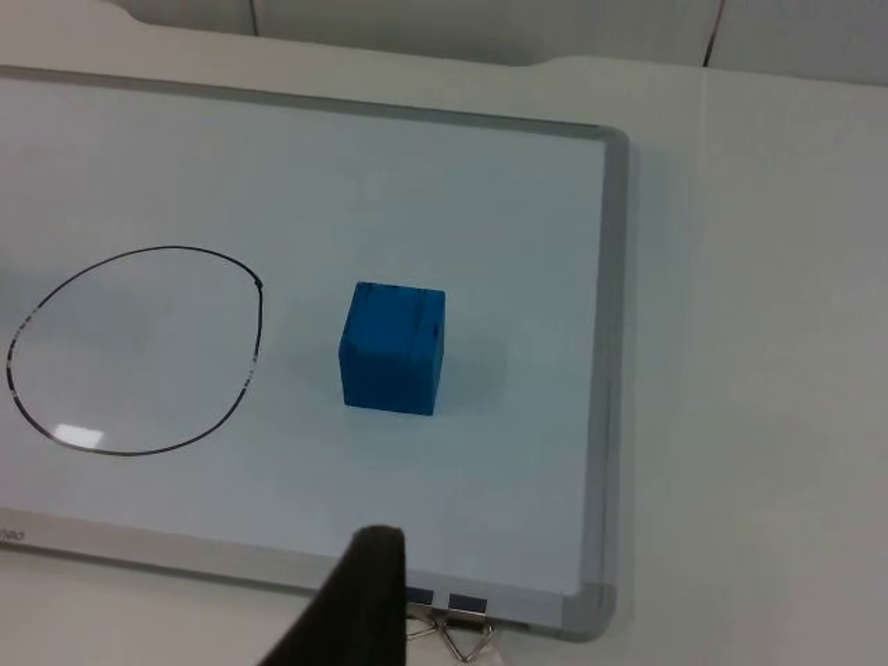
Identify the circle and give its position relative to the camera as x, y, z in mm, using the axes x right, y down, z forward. (-178, -4, 499)
